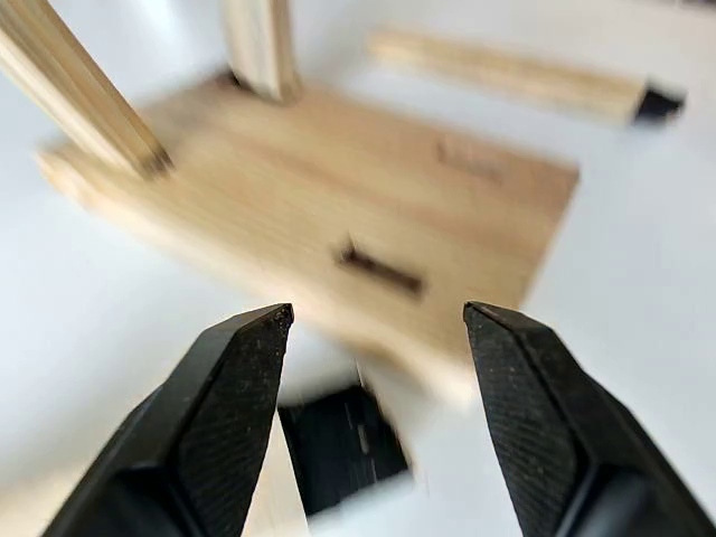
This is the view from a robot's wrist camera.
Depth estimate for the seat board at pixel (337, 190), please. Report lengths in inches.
The distance between the lens and the seat board at pixel (337, 190) is 7 inches.
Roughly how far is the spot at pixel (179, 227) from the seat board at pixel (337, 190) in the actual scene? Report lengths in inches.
The actual distance between the spot at pixel (179, 227) and the seat board at pixel (337, 190) is close to 3 inches.
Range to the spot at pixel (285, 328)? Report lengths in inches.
The spot at pixel (285, 328) appears at a camera distance of 4 inches.
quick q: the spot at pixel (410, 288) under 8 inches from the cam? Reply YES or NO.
YES
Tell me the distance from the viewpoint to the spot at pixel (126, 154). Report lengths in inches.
The spot at pixel (126, 154) is at a depth of 6 inches.
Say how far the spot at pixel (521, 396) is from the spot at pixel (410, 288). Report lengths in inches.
The distance of the spot at pixel (521, 396) from the spot at pixel (410, 288) is about 3 inches.
